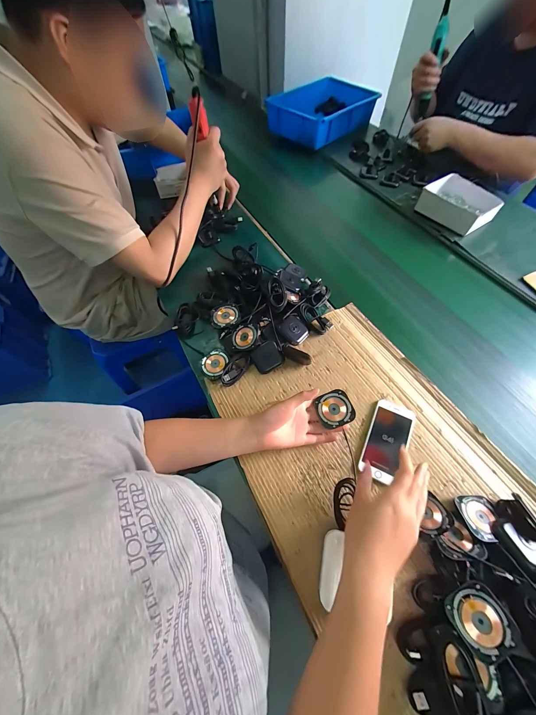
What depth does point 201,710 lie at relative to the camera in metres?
0.19

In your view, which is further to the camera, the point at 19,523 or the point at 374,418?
the point at 374,418

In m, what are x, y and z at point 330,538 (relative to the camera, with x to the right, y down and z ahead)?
(0.088, 0.256, 0.366)

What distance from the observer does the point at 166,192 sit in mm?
811

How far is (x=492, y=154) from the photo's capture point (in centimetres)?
77.6

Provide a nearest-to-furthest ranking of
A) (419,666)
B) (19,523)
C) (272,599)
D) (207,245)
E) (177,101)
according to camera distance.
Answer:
1. (19,523)
2. (419,666)
3. (272,599)
4. (207,245)
5. (177,101)

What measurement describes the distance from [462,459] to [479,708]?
27.0cm

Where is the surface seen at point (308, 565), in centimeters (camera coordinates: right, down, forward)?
(5.7, 29.2, 36.3)

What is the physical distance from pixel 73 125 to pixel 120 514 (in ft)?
2.36

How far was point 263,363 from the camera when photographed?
51.3 centimetres

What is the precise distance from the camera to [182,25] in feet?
5.38

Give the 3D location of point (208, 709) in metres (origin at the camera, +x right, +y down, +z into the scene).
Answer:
(-0.044, 0.262, 0.193)

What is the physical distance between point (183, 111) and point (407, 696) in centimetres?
155.1

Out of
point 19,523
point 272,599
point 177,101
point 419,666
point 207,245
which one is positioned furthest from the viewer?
point 177,101

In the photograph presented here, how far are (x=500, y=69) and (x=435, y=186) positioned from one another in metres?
0.49

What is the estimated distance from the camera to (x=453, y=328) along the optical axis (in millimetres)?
570

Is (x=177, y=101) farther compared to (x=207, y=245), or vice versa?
(x=177, y=101)

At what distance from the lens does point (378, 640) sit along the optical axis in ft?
0.82

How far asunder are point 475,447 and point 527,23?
1191mm

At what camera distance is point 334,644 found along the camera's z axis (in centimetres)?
26.2

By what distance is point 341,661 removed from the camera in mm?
248

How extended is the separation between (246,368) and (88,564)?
1.211 feet

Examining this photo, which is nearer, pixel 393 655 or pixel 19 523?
pixel 19 523
